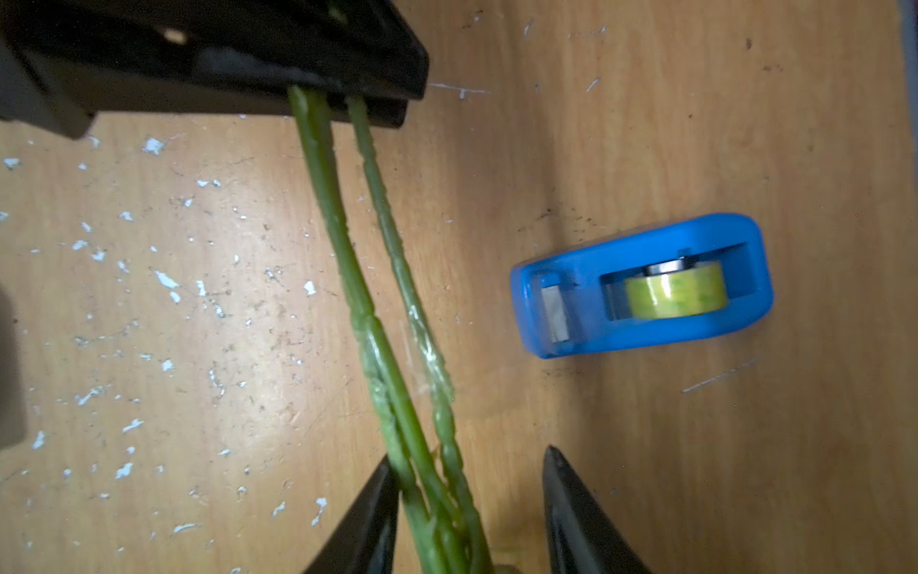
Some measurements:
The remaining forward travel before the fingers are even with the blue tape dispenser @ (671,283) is 7 cm.
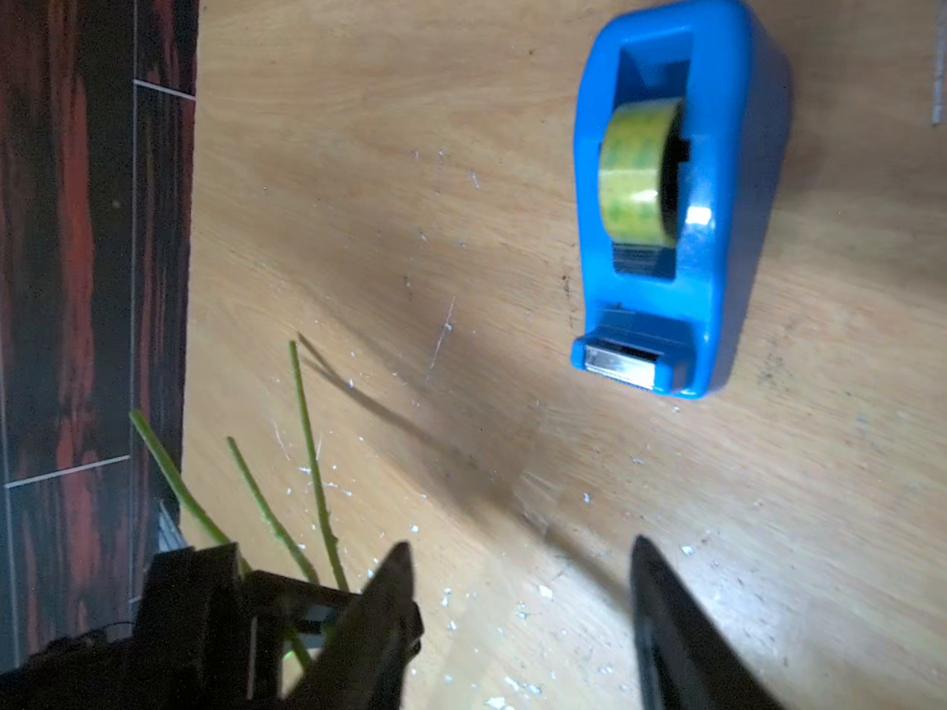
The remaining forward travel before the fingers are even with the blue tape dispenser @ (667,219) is 7 cm.
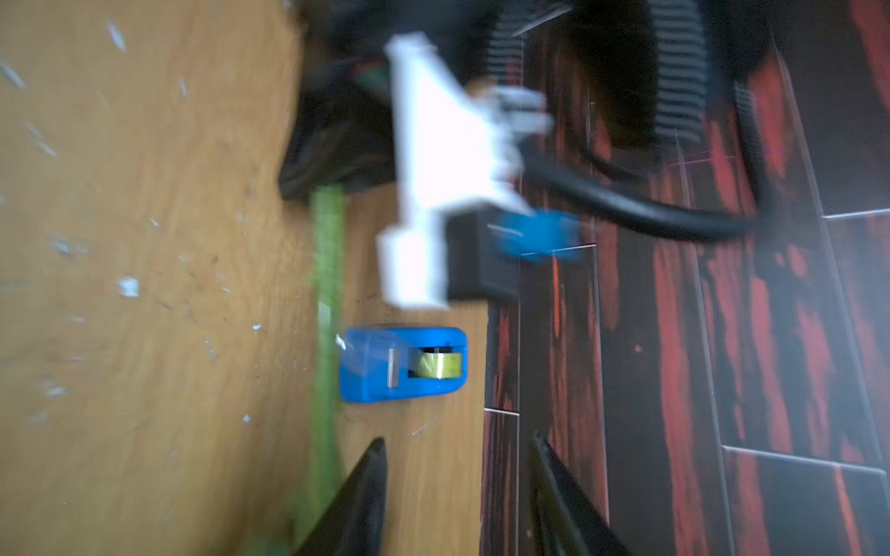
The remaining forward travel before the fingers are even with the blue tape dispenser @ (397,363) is 12 cm.
